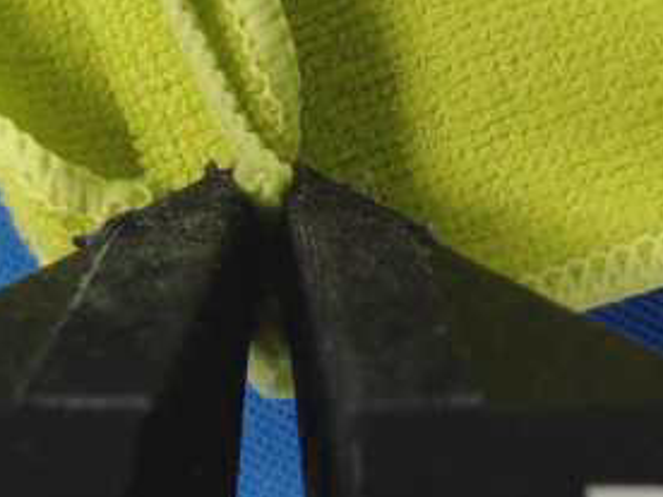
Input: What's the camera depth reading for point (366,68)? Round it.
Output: It's about 16 cm away.
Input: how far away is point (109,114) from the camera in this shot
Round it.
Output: The camera is 16 cm from point (109,114).
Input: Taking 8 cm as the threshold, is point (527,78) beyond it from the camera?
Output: Yes
